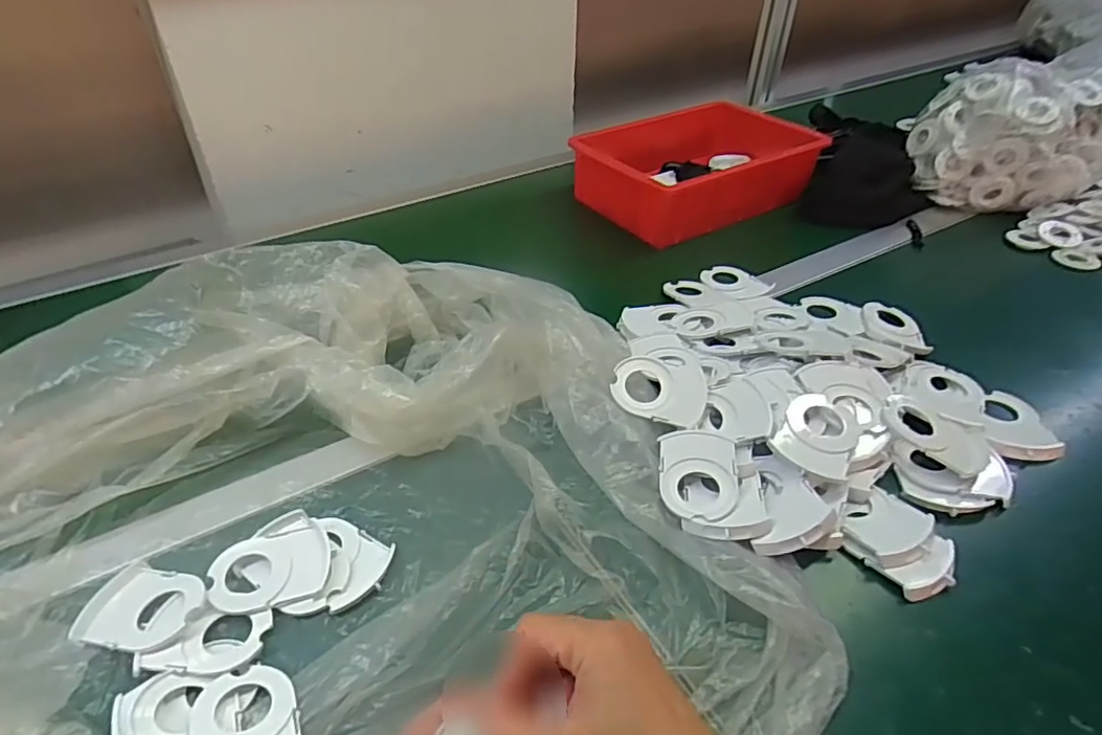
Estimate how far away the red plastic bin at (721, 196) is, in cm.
82.0
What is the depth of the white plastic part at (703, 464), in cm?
44.8
